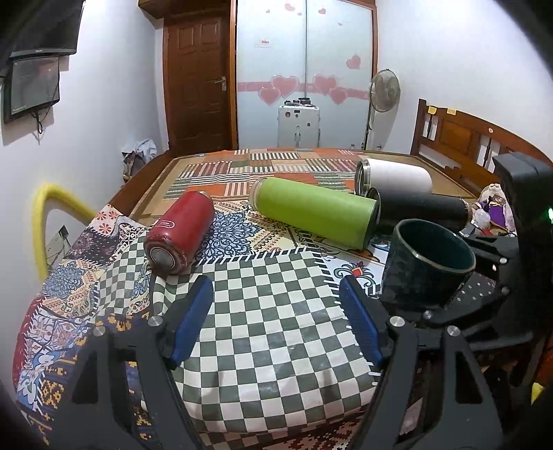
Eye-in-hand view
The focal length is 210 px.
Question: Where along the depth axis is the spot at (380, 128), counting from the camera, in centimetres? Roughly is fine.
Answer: roughly 195 centimetres

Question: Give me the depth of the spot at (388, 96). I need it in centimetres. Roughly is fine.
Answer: roughly 144 centimetres

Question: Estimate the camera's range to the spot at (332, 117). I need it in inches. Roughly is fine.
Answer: roughly 79 inches

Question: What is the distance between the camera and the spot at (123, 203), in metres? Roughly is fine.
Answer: roughly 0.61 metres

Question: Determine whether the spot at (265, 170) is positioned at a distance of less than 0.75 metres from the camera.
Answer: no

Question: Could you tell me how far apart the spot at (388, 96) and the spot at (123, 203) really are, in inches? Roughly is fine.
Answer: roughly 80 inches

